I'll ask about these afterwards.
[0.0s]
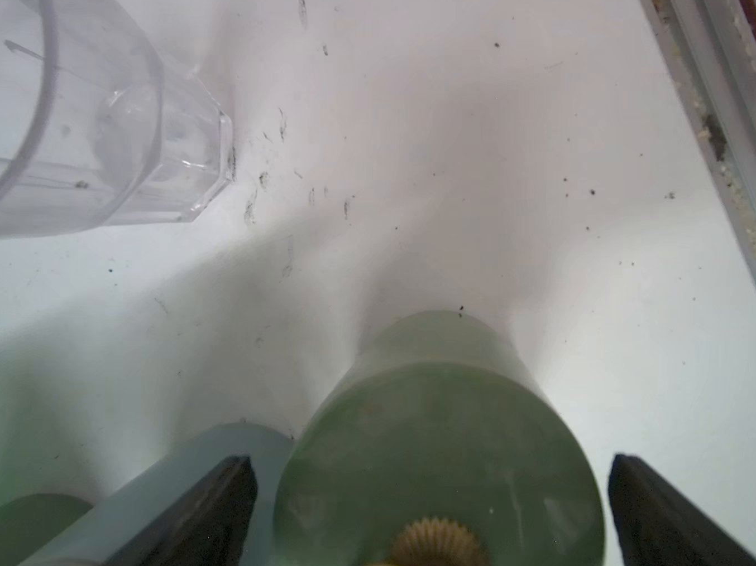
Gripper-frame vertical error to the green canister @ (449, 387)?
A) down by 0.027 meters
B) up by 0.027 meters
B
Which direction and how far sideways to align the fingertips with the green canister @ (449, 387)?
right by 0.004 meters
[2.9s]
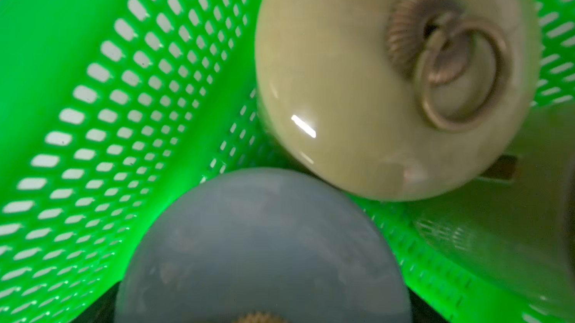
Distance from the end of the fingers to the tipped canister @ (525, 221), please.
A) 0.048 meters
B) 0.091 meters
B
